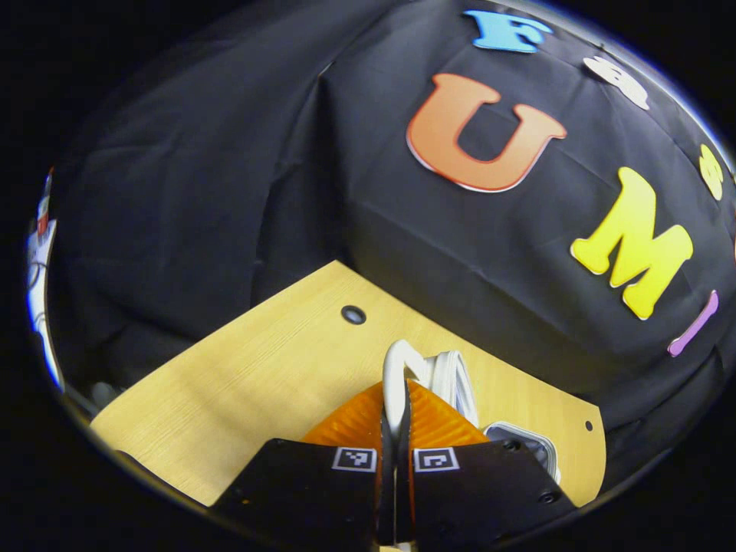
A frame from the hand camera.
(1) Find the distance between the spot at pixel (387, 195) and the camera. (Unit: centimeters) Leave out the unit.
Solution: 48.4
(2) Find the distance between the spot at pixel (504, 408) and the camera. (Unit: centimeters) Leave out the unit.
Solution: 38.5
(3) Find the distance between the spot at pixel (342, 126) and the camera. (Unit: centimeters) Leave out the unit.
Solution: 43.5
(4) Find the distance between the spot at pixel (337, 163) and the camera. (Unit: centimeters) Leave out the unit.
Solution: 48.6
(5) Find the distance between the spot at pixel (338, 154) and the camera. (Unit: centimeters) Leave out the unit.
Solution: 47.4
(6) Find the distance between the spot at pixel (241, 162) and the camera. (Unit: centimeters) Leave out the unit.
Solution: 42.2
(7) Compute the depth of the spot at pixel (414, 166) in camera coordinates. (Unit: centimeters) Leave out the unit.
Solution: 44.1
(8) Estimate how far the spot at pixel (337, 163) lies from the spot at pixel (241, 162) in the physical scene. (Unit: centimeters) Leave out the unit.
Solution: 22.0
